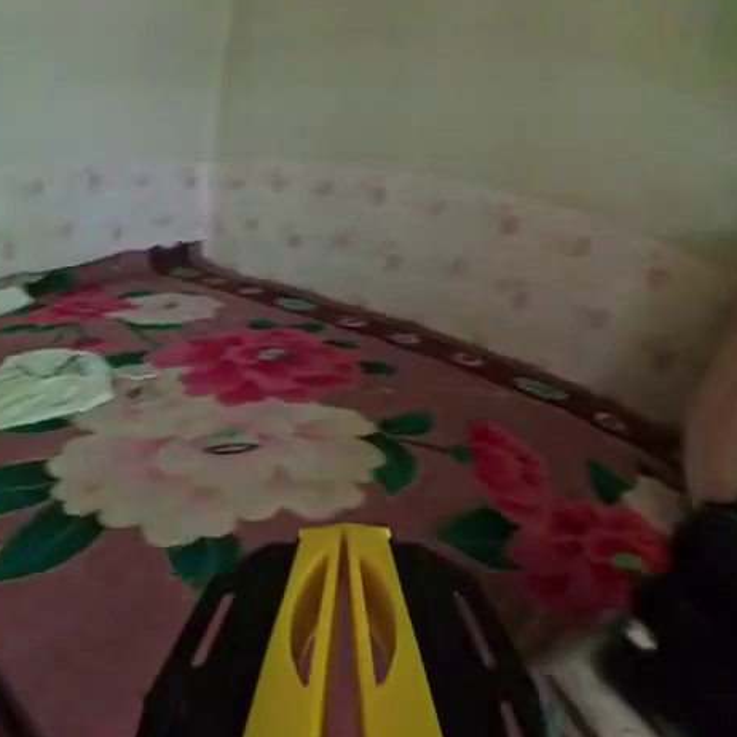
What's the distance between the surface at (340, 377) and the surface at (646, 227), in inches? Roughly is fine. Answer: 49 inches
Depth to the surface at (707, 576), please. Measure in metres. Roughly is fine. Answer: 0.32 metres
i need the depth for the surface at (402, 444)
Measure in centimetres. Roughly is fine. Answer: 101 centimetres
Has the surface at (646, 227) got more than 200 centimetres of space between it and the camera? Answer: Nope
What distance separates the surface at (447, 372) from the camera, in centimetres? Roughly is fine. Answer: 154 centimetres
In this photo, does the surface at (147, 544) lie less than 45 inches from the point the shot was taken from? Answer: Yep
